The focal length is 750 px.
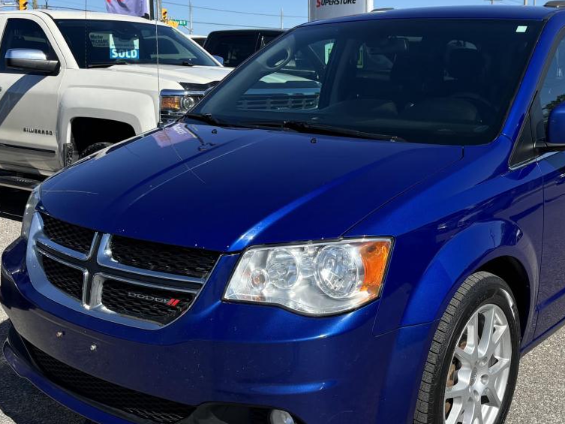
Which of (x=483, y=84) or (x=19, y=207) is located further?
(x=19, y=207)

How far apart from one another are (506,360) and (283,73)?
1869mm

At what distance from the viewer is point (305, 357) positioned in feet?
7.10

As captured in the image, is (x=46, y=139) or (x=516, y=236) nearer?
(x=516, y=236)

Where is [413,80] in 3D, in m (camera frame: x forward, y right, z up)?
(3.35, 0.60, 0.60)

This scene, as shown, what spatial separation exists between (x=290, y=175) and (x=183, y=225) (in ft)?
1.46

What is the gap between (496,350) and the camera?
2.81 metres

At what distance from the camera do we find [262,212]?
7.79 feet

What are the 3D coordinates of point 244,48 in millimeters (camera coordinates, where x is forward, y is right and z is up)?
(13047, -667, 2865)

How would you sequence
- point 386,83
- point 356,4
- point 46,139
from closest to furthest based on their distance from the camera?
1. point 386,83
2. point 46,139
3. point 356,4

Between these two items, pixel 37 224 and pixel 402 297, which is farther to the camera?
pixel 37 224

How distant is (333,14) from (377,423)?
1287 centimetres

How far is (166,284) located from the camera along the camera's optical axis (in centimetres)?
233

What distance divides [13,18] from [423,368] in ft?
20.0

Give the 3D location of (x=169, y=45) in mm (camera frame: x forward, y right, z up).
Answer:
(7611, -1141, 1694)

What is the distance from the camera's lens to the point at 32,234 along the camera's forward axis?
2.90 metres

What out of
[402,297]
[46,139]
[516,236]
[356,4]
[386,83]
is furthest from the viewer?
[356,4]

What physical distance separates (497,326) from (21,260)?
1823 millimetres

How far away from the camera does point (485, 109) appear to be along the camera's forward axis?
3015 mm

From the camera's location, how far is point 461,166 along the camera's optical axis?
263 cm

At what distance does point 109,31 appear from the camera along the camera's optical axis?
7.12 meters

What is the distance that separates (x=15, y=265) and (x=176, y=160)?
28.9 inches

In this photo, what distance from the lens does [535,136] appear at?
299cm
